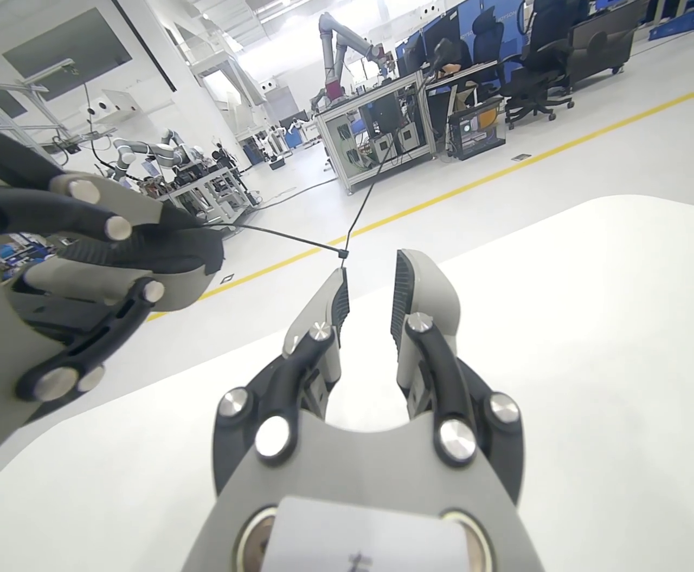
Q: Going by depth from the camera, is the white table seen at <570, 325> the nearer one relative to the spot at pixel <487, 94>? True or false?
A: True.
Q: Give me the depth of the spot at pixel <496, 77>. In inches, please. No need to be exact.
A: 124 in.
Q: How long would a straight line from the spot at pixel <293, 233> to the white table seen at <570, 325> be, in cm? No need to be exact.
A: 276 cm.
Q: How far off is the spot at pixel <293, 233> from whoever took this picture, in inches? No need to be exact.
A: 108 in.
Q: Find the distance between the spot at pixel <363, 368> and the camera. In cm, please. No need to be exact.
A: 28 cm.
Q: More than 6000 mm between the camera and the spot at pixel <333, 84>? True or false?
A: False.
